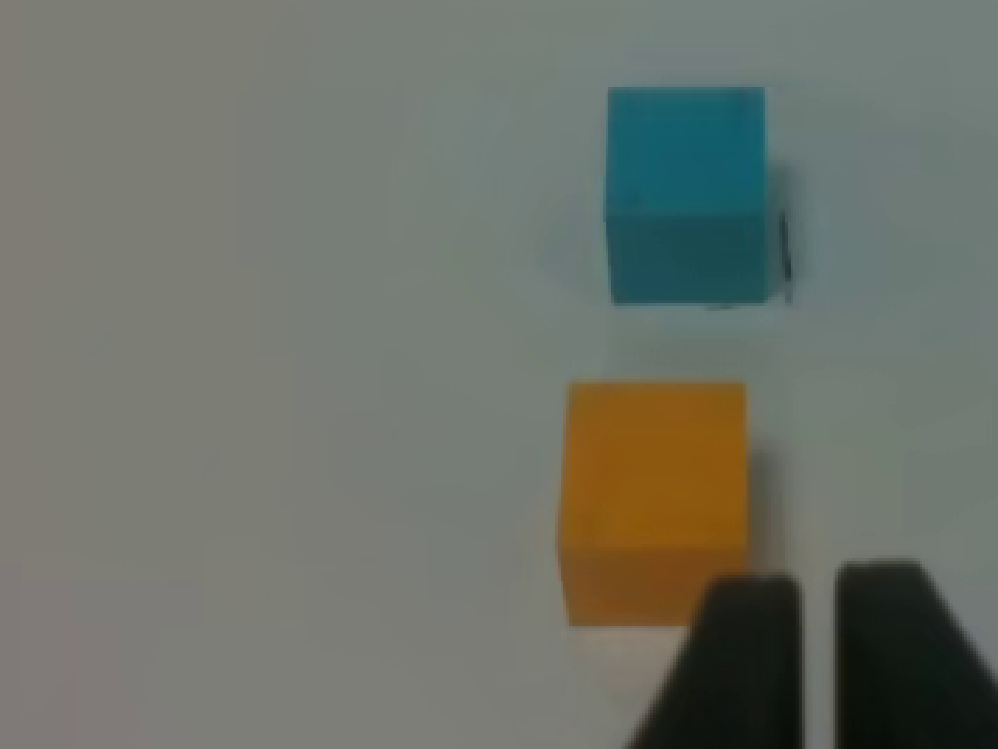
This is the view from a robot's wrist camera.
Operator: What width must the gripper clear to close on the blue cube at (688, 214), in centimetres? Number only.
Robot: 3.9
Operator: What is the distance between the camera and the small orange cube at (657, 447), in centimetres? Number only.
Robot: 37.3
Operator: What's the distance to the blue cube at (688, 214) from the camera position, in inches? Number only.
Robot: 16.3
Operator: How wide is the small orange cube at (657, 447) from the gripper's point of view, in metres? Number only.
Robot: 0.040
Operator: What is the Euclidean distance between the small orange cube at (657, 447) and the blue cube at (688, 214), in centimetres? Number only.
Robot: 6.6
